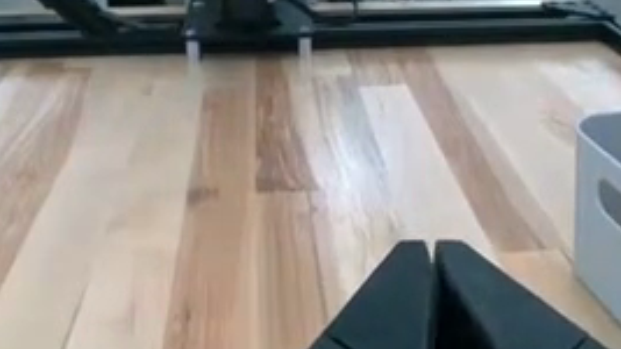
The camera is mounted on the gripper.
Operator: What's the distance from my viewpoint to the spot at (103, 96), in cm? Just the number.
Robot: 64.4
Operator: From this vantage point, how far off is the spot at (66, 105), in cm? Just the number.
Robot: 62.8
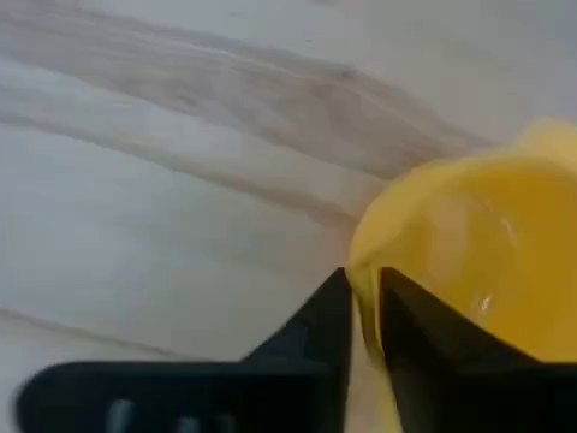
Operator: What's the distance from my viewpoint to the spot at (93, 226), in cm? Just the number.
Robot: 13.3
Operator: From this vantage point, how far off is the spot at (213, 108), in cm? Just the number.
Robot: 13.1
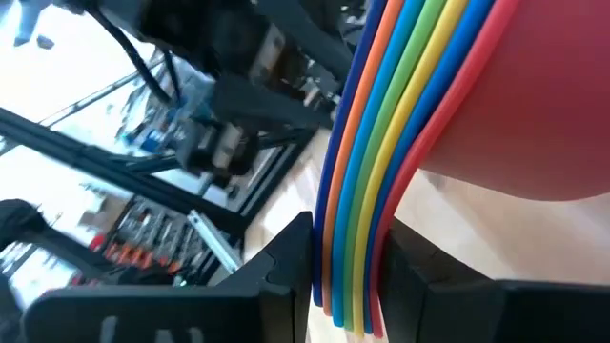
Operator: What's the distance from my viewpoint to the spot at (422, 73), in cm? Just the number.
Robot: 7.2
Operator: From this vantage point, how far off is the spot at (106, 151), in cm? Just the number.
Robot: 52.1
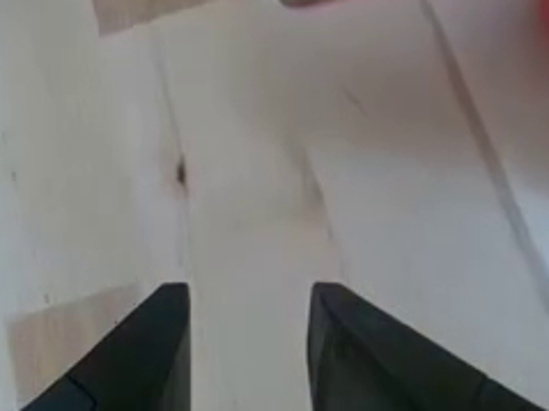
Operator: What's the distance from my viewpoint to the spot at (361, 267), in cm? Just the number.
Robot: 18.8
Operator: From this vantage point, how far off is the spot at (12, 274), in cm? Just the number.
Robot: 19.7
